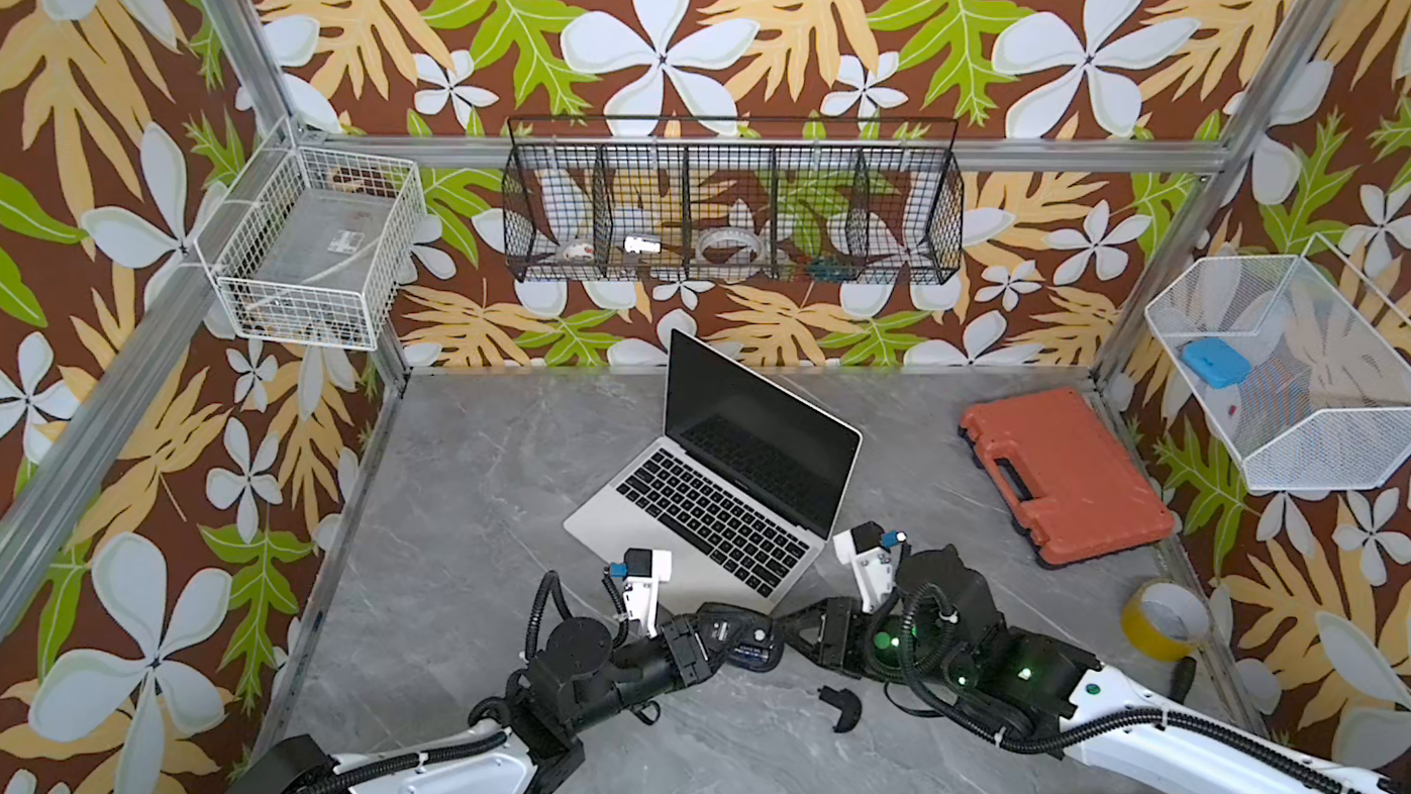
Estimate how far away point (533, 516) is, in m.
1.054
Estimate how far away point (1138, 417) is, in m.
1.191
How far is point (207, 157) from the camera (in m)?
0.804
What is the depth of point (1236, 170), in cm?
94.8
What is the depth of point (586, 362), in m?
1.264
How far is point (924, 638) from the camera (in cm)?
61.8
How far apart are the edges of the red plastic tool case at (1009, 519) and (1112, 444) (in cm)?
19.8
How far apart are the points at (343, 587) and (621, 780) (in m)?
0.458
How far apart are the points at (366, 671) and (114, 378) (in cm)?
43.5
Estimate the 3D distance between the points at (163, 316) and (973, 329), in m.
1.071
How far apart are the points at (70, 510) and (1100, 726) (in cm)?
80.3
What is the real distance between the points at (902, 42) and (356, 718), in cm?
101.7
